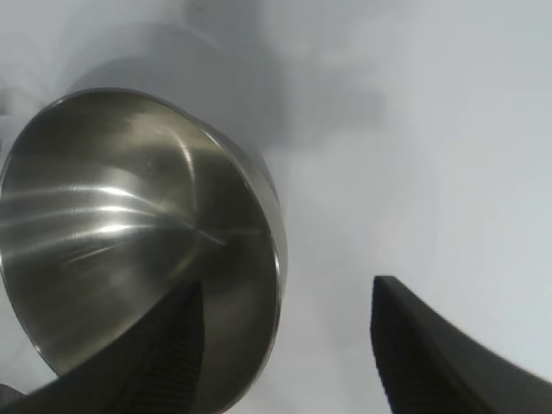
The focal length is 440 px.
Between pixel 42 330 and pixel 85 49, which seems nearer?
pixel 42 330

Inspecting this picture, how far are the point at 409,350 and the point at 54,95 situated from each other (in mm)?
328

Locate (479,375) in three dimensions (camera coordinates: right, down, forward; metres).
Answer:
(0.033, 0.029, 0.073)

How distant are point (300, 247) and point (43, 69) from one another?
0.234 metres

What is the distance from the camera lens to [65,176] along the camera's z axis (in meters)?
0.270

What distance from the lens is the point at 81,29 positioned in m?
0.322

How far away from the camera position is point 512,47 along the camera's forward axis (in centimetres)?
24.5

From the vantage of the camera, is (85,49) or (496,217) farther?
(85,49)

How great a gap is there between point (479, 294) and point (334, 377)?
10.4cm

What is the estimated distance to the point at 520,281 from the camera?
0.252m

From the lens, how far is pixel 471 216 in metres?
0.257

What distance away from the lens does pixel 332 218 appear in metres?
0.280

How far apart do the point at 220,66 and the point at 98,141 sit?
0.299 feet

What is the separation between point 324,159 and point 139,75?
0.473 ft

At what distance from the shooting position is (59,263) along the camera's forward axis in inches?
10.73

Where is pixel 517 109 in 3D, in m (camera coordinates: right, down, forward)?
(0.132, -0.048, 0.246)

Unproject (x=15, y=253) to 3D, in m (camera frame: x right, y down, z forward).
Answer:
(-0.149, 0.032, 0.254)

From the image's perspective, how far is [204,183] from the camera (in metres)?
0.299

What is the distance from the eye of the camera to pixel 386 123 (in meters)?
0.266

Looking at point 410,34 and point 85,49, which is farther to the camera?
point 85,49

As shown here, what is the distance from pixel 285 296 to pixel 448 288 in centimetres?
10.1
